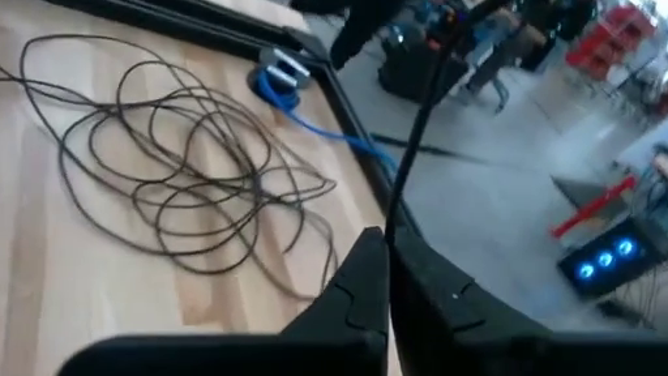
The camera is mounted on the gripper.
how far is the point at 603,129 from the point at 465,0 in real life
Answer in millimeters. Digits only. 3290
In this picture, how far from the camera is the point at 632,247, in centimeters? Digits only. 220
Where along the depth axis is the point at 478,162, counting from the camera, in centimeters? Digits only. 280
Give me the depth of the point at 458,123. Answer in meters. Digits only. 3.09
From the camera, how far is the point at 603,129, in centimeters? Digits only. 523
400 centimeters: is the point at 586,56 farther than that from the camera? yes
